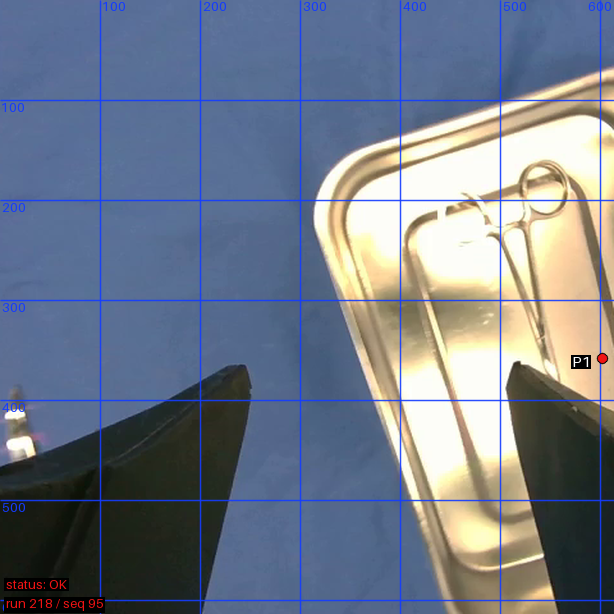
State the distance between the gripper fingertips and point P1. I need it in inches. 6.2 in
